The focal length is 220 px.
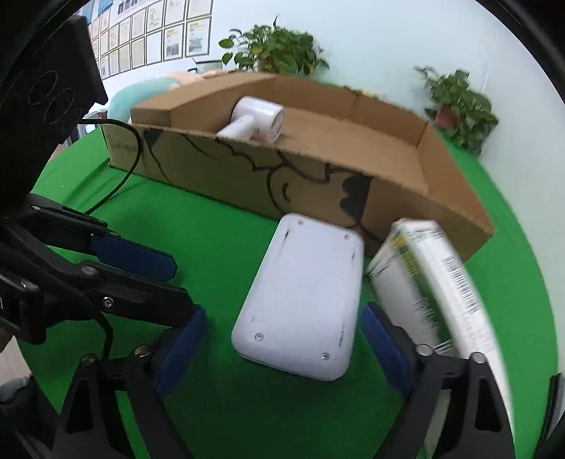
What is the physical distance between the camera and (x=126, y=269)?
0.118 m

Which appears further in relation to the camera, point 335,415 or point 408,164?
point 408,164

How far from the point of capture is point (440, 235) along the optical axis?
0.120 meters

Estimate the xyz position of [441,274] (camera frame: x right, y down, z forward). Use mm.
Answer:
(89, 16, 98)

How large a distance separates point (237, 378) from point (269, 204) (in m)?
0.135

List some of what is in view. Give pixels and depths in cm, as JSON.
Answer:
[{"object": "teal plush toy", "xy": [148, 92], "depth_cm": 17.4}, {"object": "cardboard box", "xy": [318, 184], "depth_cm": 14.9}, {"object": "green-and-white carton", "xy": [434, 282], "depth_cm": 9.4}]

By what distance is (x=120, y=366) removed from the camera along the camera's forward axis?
56mm

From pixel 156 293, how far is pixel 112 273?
0.073 feet

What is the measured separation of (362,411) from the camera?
0.331 ft

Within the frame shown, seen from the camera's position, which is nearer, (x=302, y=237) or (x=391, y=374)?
(x=391, y=374)

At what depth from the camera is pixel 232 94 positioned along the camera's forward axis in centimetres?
22.4

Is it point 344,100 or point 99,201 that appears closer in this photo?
point 99,201

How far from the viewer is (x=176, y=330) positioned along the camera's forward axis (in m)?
0.084

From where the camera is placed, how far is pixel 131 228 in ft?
0.552

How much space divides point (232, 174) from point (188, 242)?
67 millimetres

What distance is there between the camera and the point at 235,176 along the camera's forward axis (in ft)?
0.560

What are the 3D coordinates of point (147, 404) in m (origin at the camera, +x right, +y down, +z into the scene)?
(-0.041, 0.047, 0.042)

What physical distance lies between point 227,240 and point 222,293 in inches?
1.87
